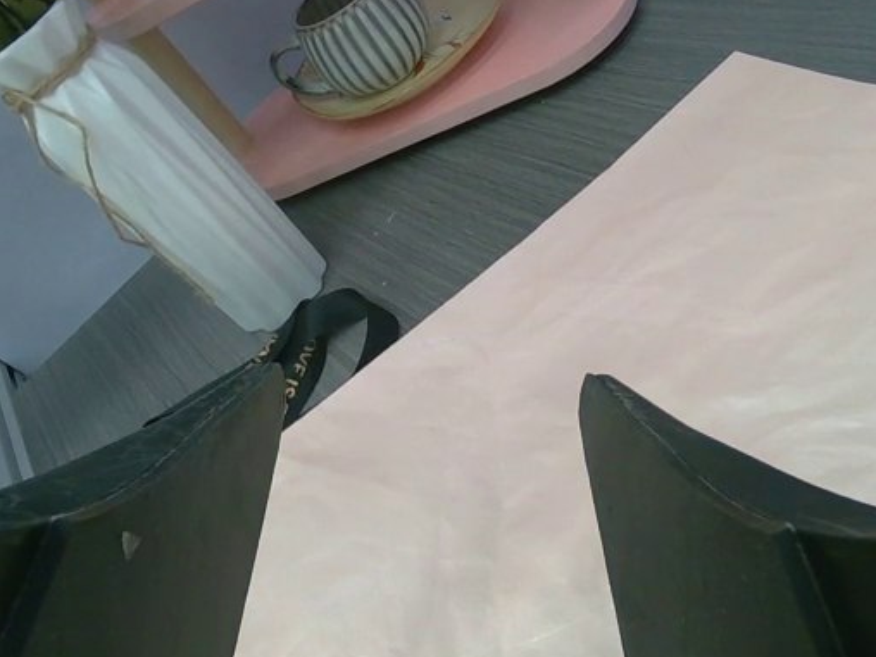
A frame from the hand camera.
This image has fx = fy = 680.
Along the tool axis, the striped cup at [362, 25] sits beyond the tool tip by 39 cm.
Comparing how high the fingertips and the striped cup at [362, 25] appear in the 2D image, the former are lower.
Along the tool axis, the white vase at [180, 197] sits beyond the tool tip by 23 cm.
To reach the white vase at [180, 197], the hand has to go left.
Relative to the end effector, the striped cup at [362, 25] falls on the left.
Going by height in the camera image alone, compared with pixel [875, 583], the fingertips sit higher.
